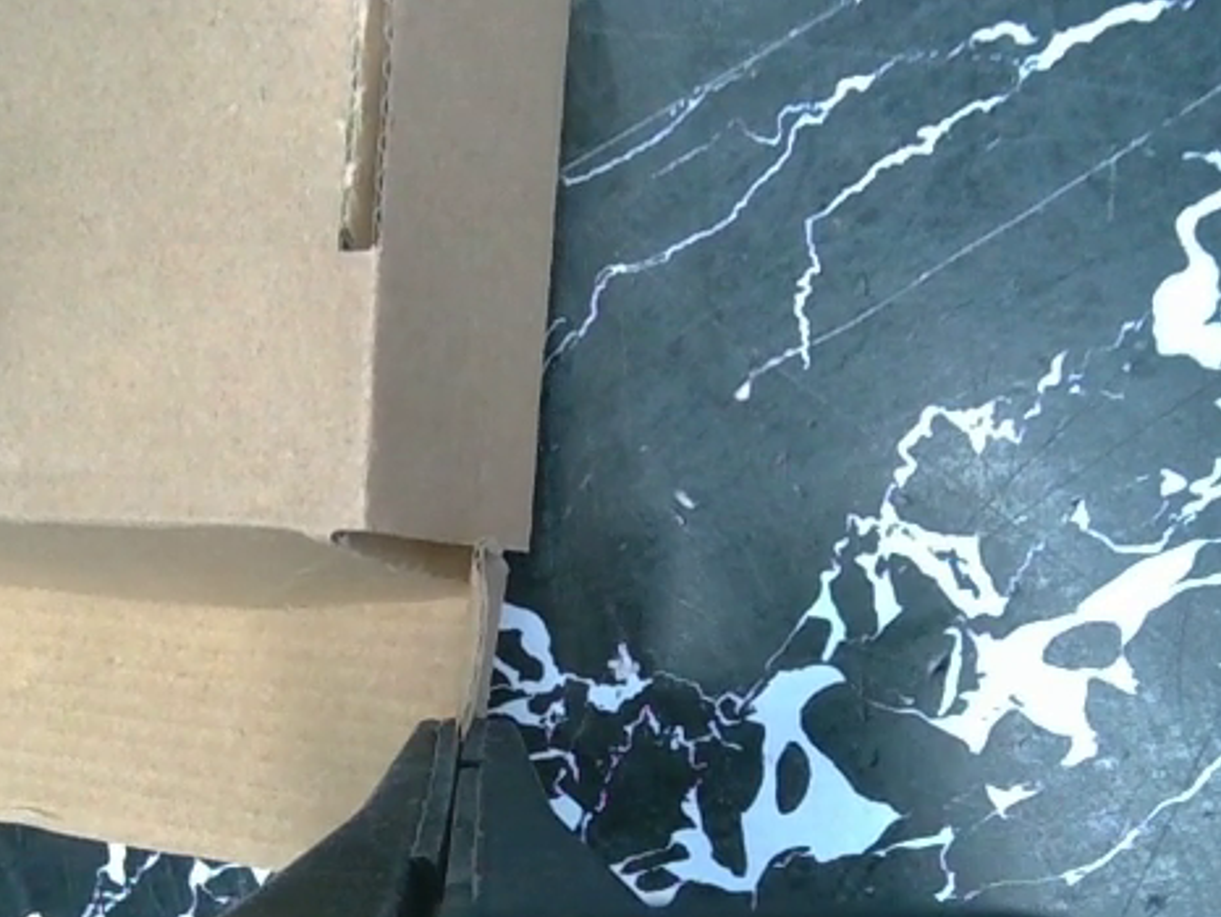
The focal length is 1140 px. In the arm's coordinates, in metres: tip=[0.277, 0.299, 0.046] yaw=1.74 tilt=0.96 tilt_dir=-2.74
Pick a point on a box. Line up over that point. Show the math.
Box: pixel (121, 218)
Where the gripper would land: (524, 734)
Gap right in the picture ≈ -0.030 m
Gap up in the picture ≈ 0.063 m
Picture right, in the arm's axes = (cos(yaw), sin(yaw)) = (cos(1.74), sin(1.74)) = (-0.168, 0.986)
Picture up, in the arm's axes = (-sin(yaw), cos(yaw)) = (-0.986, -0.168)
Move = gap right · picture right + gap up · picture up = -0.030 · (-0.168, 0.986) + 0.063 · (-0.986, -0.168) = (-0.057, -0.040) m
New position = tip + move = (0.277, 0.299) + (-0.057, -0.040) = (0.220, 0.259) m
Length of the move = √((-0.057)² + (-0.040)²) = 0.070 m
Lined up before moving (within 0.02 m)? 0.070 ≥ 0.02, so no
